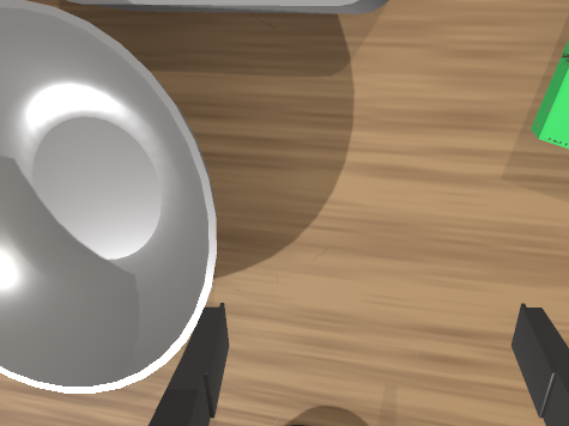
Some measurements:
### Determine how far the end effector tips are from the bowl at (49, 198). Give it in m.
0.20

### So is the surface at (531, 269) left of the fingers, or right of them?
right

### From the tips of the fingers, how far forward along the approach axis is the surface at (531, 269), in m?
0.08

